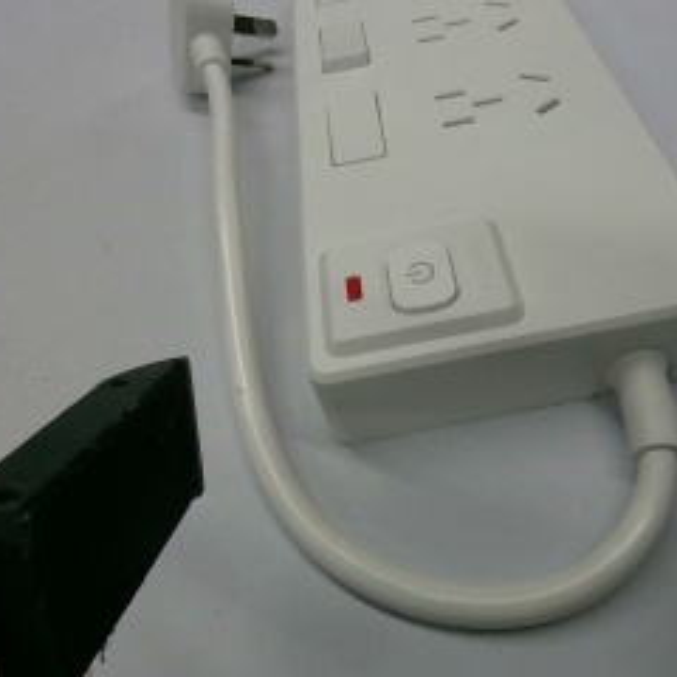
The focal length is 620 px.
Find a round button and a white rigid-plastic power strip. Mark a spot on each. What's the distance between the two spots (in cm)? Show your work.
Round button: pixel (424, 272), depth ≈ 12.3 cm
White rigid-plastic power strip: pixel (489, 181), depth ≈ 14.1 cm
Difference across the image ≈ 2.7 cm
Depth difference = 14.1 − 12.3 = 1.8 cm
Straight-line distance = √(difference across the image² + depth difference²) = √(2.7² + 1.8²) = 3.2 cm
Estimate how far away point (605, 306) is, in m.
0.116
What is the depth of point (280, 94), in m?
0.221
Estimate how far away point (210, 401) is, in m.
0.144
